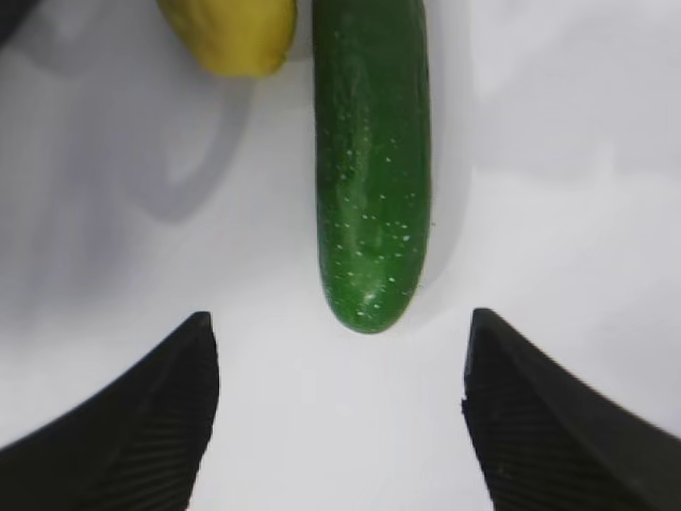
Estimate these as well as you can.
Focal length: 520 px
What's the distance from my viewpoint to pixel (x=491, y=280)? about 22.5 cm
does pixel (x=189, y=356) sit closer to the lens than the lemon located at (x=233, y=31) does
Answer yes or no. yes
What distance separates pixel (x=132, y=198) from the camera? about 23.2 cm
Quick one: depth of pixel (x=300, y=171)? about 22.4 cm
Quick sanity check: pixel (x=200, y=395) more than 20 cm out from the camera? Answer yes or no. no
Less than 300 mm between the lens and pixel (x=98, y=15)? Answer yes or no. yes
